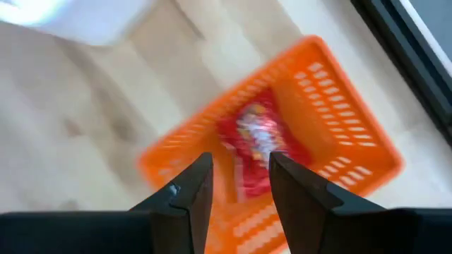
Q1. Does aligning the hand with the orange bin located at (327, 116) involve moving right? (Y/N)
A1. Y.

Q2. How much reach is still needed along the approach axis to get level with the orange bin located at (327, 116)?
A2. 8.8 cm from the fingertips.

